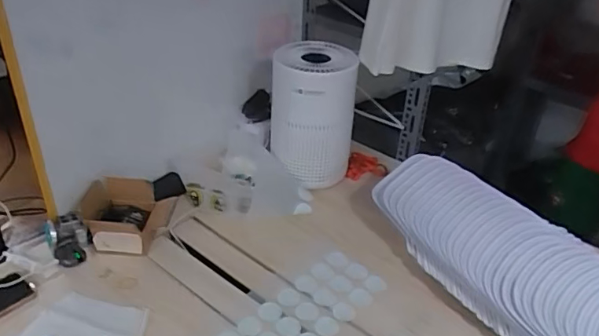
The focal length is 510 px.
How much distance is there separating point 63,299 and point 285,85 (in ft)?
1.974

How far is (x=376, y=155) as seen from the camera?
54.82 inches

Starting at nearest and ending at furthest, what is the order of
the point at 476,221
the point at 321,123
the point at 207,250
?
the point at 476,221 → the point at 207,250 → the point at 321,123

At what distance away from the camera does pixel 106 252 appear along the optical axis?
39.66 inches

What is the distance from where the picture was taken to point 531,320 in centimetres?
81.1

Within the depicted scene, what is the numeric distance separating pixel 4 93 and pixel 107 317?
3.436 feet

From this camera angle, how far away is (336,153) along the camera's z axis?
1.199m

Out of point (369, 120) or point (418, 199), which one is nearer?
point (418, 199)

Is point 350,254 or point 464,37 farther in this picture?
point 464,37

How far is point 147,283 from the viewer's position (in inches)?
37.65

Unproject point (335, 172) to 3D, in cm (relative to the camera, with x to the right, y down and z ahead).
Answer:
(8.6, 1.0, 121.5)

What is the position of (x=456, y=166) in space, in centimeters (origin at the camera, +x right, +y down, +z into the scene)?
(31.5, -0.4, 101.7)

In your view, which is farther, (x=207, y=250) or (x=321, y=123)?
(x=321, y=123)

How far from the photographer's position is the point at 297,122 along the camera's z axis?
1145mm

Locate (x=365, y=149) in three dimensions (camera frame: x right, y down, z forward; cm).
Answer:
(18.8, -5.2, 143.4)

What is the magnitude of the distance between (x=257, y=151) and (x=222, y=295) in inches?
16.79

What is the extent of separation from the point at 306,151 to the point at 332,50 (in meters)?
0.242

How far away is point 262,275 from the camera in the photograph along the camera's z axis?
1.001 metres

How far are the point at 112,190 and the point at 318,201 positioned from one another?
455 mm

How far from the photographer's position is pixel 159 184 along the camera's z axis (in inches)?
46.86

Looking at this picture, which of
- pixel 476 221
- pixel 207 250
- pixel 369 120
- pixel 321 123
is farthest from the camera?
pixel 369 120

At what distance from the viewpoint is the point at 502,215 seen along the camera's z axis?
3.014ft

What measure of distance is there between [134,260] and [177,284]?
0.108m
